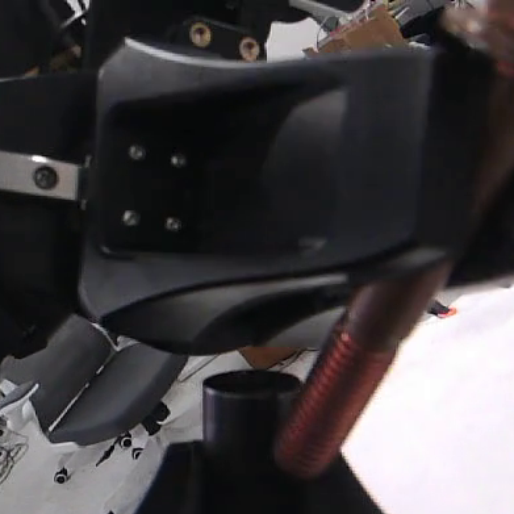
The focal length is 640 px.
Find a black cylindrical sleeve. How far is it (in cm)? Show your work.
Pixel: (247, 412)
Endpoints: (204, 480), (289, 479)
Size in pixels = √((289 − 204)² + (480 − 479)²) = 85 px
True size ≈ 1.4 cm
Depth = focal length × true size ÷ size in pixels = 640 × 1.4 ÷ 85 = 10.5 cm
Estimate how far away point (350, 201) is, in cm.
8.7
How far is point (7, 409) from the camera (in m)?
2.17
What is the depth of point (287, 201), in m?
0.10
